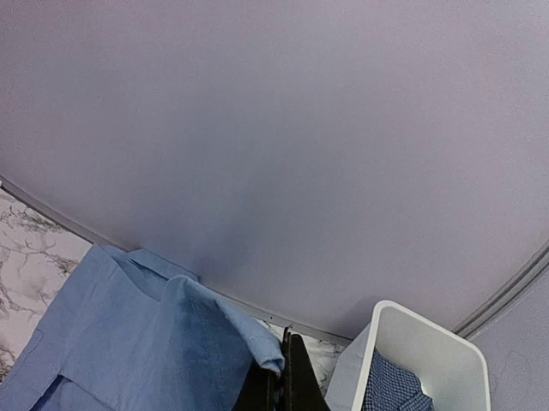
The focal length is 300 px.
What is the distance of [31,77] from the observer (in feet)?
1.235

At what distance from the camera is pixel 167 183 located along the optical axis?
43.8 centimetres

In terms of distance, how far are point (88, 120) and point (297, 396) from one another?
0.486 metres

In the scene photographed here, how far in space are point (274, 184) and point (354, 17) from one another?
239 mm

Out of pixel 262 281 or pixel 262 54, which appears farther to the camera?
pixel 262 281

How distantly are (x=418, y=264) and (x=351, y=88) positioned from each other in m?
0.298

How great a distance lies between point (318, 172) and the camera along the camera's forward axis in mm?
383

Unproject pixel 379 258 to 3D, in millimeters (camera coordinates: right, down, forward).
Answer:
(177, 86, 438)

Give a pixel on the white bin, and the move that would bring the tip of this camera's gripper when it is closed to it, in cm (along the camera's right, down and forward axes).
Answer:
[403,342], offset (24.2, 19.8, 35.7)

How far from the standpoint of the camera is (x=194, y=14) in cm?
29.9

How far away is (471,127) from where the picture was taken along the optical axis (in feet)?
0.997

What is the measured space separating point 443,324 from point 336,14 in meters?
0.590

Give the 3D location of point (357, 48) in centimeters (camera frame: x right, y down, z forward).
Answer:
(10.1, -17.4, 29.0)

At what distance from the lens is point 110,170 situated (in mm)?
448

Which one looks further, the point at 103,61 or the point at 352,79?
the point at 103,61

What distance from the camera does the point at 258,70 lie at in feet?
1.070

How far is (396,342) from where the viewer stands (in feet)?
1.490

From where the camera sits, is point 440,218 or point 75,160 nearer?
point 440,218
